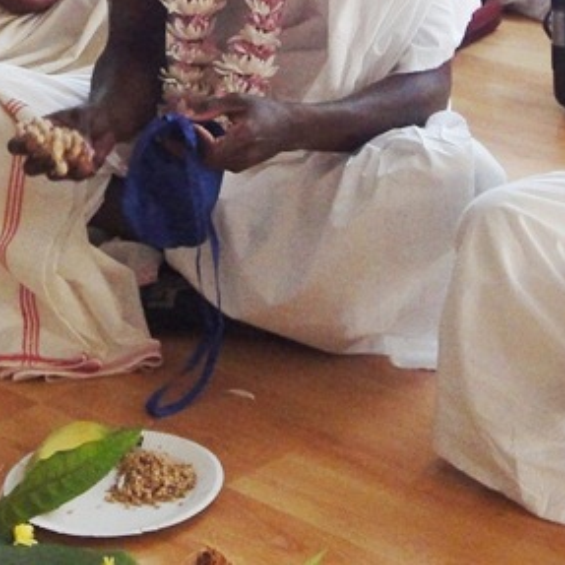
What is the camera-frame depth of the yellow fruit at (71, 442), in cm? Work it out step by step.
Opposite edges: (32, 456), (108, 427)
Real size across the line of sight ≈ 11.6 cm
Apparent size = sqrt((108 - 32)^2 + (456 - 427)^2) = 81 px
Focal length ≈ 1800 px
Depth = focal length * real size / apparent size = 1800 * 11.6 / 81 = 257.8 cm
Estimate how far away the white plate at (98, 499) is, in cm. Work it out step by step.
Opposite edges: (5, 494), (213, 452)
Real size across the line of sight ≈ 29.4 cm
Apparent size = sqrt((213 - 5)^2 + (494 - 452)^2) = 212 px
Depth = focal length * real size / apparent size = 1800 * 29.4 / 212 = 249.6 cm
